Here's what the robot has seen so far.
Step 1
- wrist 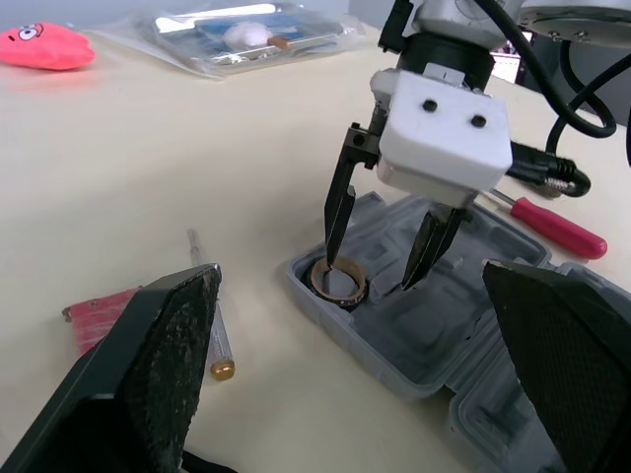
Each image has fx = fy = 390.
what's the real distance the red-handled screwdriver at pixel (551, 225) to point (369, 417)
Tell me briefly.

About 26.8 centimetres.

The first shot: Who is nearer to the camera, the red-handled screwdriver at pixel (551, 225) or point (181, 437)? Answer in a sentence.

Point (181, 437) is closer to the camera.

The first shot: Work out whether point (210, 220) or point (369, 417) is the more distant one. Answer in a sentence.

That's point (210, 220).

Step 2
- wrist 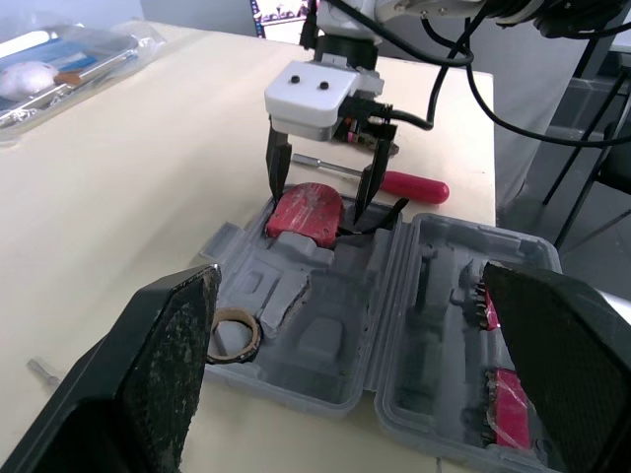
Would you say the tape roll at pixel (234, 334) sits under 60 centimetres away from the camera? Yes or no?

Yes.

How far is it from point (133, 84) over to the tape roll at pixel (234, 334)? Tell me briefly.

About 49.1 centimetres, straight-line.

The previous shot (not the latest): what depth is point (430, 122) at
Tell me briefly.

Somewhere near 13.6 centimetres.

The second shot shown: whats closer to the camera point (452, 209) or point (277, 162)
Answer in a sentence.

Point (277, 162) is closer.

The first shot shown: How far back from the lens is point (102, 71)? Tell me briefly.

Around 48.4 centimetres.

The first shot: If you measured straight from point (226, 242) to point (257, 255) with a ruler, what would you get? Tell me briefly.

approx 2.5 centimetres

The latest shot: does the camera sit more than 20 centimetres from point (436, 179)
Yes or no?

Yes.

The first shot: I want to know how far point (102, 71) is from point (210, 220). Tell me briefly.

Looks like 33.5 centimetres.

